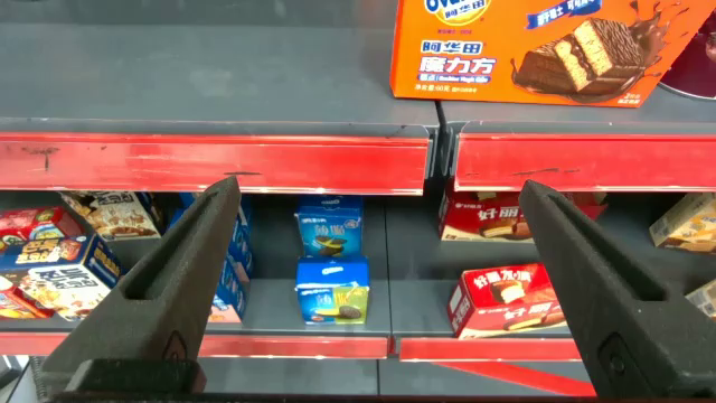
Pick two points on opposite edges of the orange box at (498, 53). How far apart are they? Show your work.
Actual span ≈ 17.4 cm
Edges: (393, 53), (679, 53)
Apparent span = 679 − 393 = 286 px
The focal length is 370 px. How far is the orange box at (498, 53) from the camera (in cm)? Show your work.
Distance from the camera = focal length × actual span ÷ apparent span = 370 × 17.4 ÷ 286 = 22.5 cm
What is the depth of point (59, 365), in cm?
6.1
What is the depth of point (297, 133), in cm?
24.4
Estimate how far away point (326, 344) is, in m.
0.570
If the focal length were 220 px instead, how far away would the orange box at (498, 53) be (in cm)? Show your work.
Distance from the camera = focal length × actual span ÷ apparent span = 220 × 17.4 ÷ 286 = 13.4 cm
